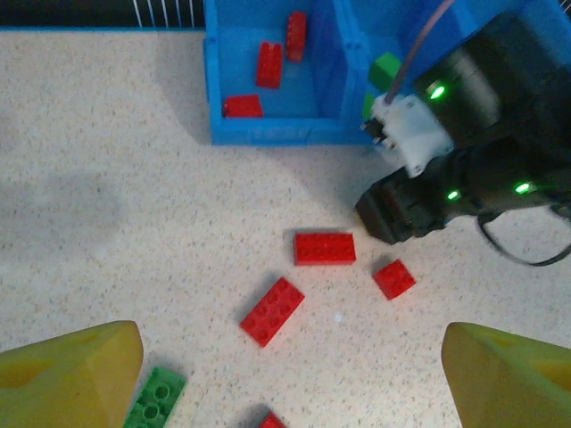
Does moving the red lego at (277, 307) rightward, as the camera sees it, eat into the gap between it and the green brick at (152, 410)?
No.
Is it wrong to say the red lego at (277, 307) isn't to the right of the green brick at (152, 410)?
Yes.
